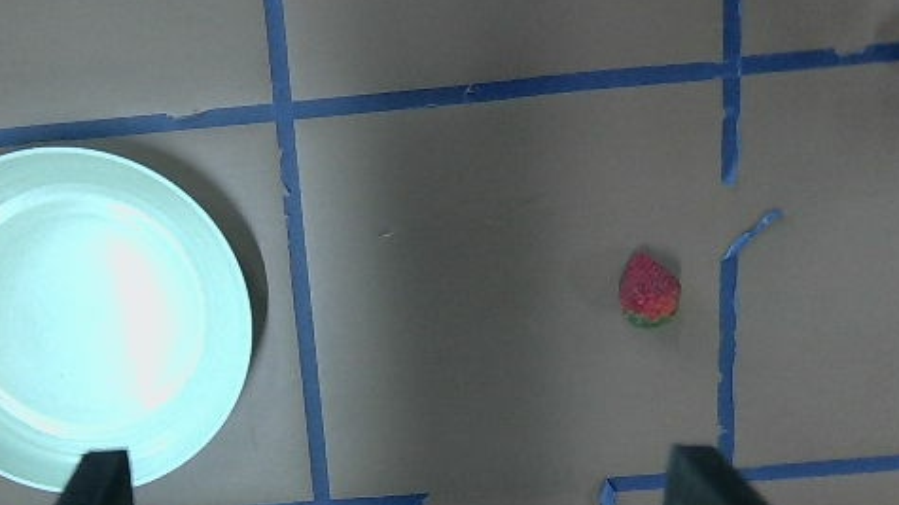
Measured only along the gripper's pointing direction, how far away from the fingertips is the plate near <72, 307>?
13 inches
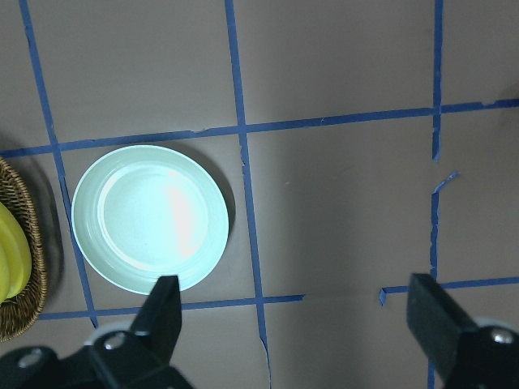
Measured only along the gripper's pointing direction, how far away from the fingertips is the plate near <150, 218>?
13 inches
